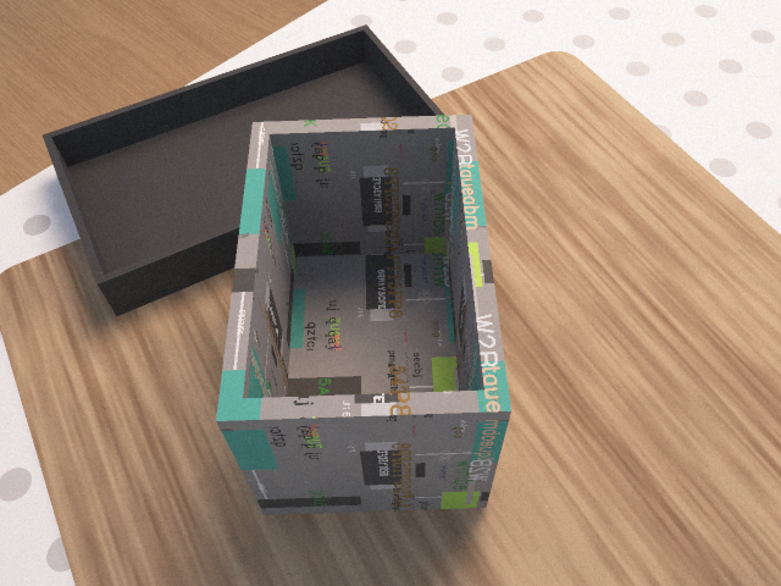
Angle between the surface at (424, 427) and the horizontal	90 deg
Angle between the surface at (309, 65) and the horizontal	90 deg
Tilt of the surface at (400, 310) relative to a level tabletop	0 deg
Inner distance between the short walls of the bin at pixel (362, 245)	11.6 cm
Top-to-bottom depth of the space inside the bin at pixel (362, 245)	8.0 cm
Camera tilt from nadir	35 deg
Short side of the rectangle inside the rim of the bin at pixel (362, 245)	7.4 cm
